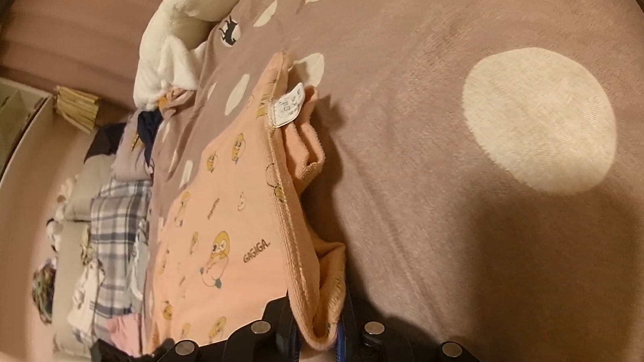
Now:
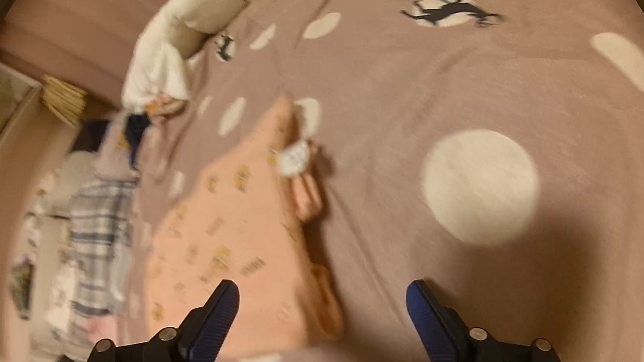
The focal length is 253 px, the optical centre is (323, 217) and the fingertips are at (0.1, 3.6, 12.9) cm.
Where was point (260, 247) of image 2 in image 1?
[258, 221]
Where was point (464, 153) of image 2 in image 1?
[511, 73]
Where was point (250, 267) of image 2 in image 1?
[251, 251]
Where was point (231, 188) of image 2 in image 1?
[228, 163]
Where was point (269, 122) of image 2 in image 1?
[264, 78]
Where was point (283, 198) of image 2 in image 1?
[273, 153]
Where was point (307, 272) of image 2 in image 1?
[308, 250]
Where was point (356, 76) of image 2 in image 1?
[365, 18]
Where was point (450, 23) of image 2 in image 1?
out of view
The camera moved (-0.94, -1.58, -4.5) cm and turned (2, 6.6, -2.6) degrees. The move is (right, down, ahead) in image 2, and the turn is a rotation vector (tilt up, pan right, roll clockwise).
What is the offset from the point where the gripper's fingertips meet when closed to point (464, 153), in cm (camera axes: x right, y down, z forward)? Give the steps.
In image 1: (511, 73)
Lens distortion: too large to triangulate
Depth: about 12.1 cm
Right of the camera: about 7.8 cm
Down from the camera: about -3.5 cm
From the fingertips = (right, down, depth) - fingertips = (7.8, -3.5, 12.1) - (0.1, 3.6, 12.9) = (7.7, -7.1, -0.8) cm
Between the fingers? no
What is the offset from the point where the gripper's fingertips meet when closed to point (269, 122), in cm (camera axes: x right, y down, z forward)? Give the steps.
In image 1: (264, 78)
Lens distortion: too large to triangulate
Depth: about 20.9 cm
Right of the camera: about -4.8 cm
Down from the camera: about -8.4 cm
From the fingertips = (right, down, depth) - fingertips = (-4.8, -8.4, 20.9) - (0.1, 3.6, 12.9) = (-4.9, -12.0, 8.0) cm
Between the fingers? no
